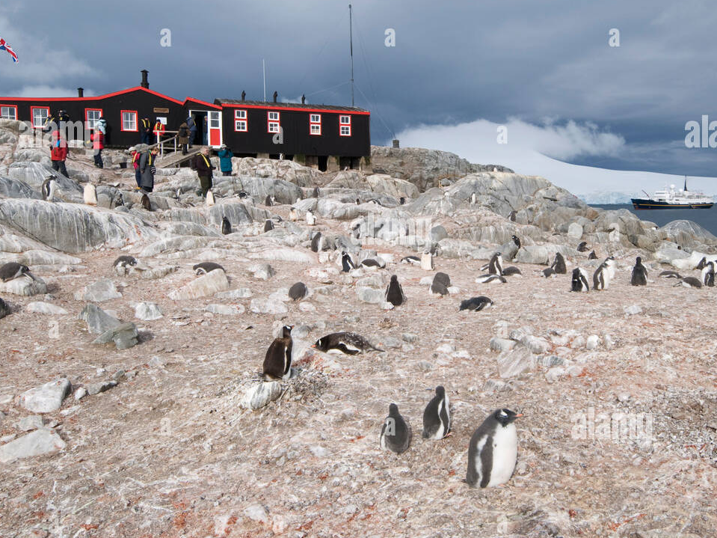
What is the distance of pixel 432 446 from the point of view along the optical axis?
14.4 feet

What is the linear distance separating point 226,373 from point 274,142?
36.4 meters

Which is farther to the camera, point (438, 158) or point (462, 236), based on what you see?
point (438, 158)

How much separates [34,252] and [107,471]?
351 inches

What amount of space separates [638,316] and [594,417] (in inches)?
148

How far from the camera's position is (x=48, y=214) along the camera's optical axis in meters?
13.1

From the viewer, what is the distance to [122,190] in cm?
2021

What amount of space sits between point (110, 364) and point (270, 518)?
155 inches

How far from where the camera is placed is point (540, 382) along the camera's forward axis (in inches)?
221

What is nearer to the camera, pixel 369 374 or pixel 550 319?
pixel 369 374

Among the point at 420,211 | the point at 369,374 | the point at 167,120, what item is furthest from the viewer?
the point at 167,120

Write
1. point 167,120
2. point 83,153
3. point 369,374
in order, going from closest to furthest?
point 369,374
point 83,153
point 167,120

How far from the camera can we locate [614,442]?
4.25 m

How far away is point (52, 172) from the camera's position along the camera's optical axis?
17923 millimetres

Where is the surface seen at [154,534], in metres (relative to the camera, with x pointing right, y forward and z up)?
(-1.39, 3.60, -1.82)

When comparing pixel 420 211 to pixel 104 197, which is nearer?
pixel 104 197

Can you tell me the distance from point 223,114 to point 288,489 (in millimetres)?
39512

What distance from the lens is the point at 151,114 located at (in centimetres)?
3822

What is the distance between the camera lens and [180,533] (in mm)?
3581

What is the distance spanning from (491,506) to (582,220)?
2036 cm

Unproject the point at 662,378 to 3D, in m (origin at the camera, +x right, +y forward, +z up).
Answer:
(3.36, 5.42, -1.21)

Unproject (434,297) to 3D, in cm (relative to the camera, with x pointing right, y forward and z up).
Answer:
(153, 1005, -57)

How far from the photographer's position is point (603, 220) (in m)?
21.5
